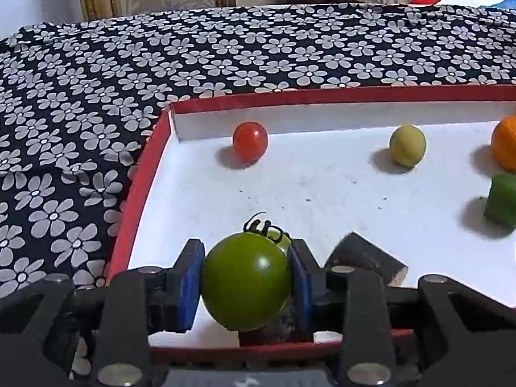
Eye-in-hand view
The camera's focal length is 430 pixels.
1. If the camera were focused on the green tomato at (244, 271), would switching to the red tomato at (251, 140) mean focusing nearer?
no
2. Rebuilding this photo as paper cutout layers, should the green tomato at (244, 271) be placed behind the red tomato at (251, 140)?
no
